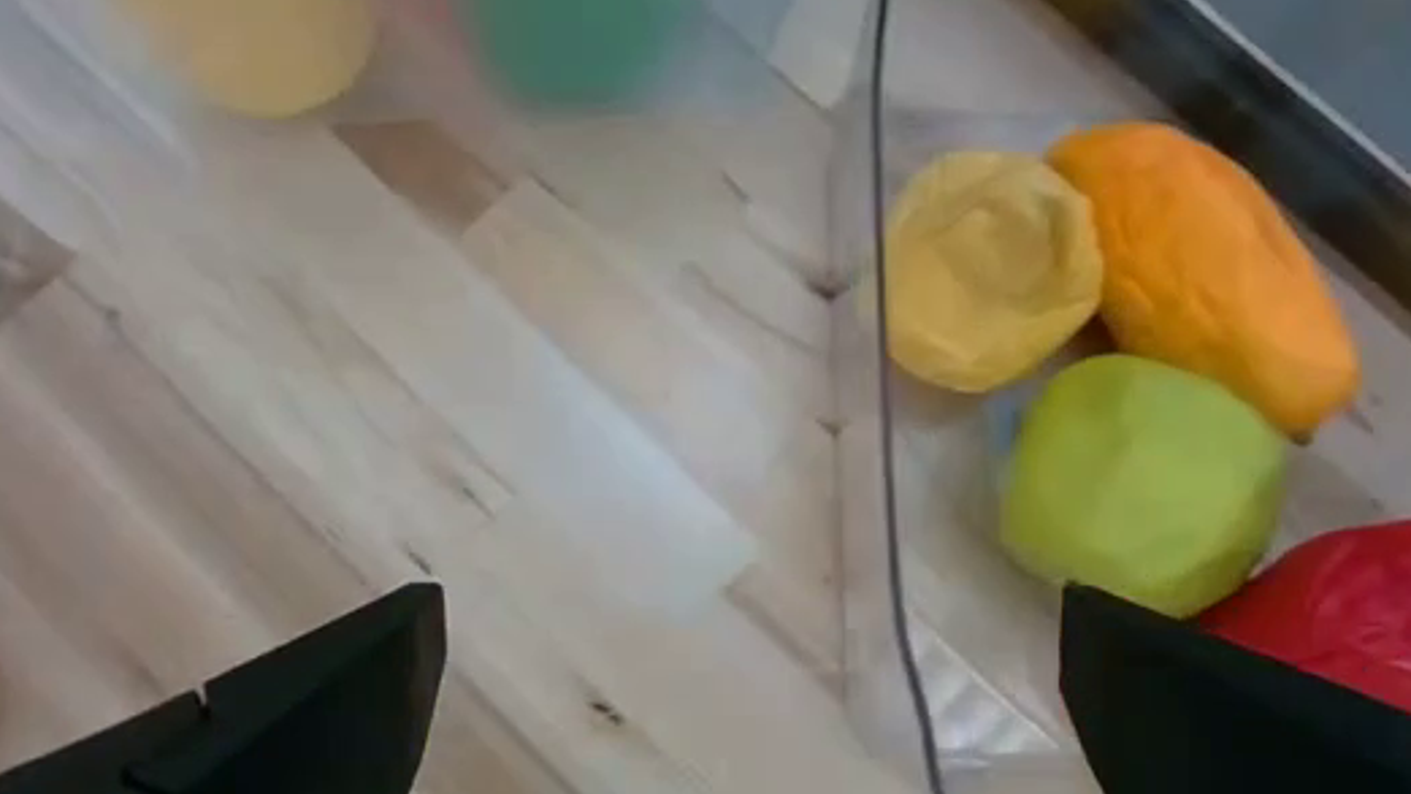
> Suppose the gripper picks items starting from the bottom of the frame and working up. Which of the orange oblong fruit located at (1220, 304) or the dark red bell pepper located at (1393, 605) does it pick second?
the orange oblong fruit
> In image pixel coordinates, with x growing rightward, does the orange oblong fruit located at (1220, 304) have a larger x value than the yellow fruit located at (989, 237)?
yes
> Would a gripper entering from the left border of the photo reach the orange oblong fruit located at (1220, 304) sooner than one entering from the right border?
no
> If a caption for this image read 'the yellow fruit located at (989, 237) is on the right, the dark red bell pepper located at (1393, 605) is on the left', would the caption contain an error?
yes
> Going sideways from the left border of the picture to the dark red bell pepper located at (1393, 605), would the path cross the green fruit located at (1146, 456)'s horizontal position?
yes
